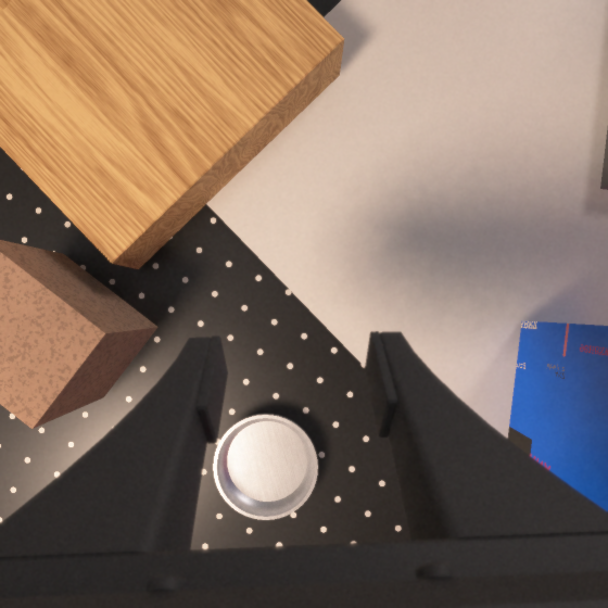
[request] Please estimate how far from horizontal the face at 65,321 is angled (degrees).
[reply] ~0 deg.
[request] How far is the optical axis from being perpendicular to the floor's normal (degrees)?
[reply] ~89 deg.
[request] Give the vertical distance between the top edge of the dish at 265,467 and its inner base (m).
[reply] ~0.007 metres.
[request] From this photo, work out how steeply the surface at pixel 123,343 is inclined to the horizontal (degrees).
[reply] ~90 deg.
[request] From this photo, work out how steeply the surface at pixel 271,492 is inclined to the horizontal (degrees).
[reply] ~0 deg.
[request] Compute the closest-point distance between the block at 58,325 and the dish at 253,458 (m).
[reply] ~0.061 metres.
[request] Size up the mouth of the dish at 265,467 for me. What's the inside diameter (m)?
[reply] ~0.048 metres.
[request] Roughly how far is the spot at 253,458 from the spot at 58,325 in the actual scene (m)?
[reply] ~0.108 metres.
